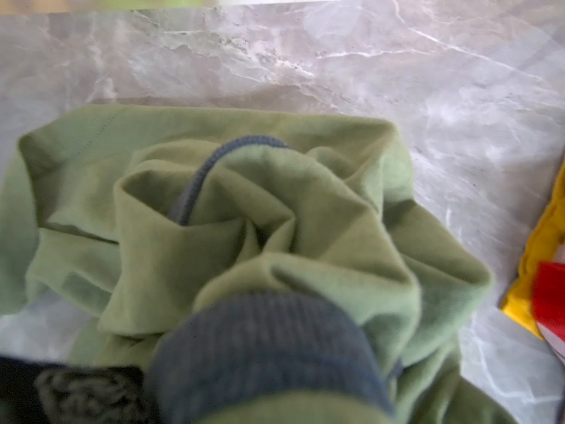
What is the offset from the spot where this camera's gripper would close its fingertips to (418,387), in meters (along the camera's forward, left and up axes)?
(-0.013, -0.046, -0.006)

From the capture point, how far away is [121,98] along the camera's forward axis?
173 mm

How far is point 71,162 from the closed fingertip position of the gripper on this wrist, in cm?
14.7

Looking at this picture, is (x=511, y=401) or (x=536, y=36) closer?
(x=511, y=401)

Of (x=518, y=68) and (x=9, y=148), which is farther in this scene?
(x=518, y=68)

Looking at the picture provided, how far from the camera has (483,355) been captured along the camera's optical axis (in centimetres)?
16.0

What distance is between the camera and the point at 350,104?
0.182 metres

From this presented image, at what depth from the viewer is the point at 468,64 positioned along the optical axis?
0.193m

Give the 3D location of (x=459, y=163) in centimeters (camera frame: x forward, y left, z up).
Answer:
(18.0, -13.5, 3.4)

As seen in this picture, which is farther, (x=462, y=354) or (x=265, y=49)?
(x=265, y=49)

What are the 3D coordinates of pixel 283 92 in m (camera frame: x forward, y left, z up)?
(0.180, -0.001, 0.085)

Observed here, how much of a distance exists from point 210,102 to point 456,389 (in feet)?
0.633

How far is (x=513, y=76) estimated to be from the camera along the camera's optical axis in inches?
7.64

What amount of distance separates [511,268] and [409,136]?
11.5 cm

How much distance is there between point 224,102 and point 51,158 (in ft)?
0.355

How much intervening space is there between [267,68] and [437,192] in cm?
15.6

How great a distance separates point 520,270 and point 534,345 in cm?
4.8

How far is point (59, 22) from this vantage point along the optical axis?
0.180 meters

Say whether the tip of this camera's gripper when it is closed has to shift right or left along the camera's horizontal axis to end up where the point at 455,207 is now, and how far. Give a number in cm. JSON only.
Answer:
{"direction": "right", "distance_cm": 12.8}

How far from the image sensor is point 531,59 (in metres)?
0.197

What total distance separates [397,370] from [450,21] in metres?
0.257

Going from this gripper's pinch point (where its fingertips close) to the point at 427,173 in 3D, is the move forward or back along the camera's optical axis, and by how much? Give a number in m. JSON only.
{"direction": "forward", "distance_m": 0.082}

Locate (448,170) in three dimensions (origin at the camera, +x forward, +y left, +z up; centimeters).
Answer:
(17.8, -12.6, 3.0)

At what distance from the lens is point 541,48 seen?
200 millimetres

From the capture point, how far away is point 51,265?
0.419ft
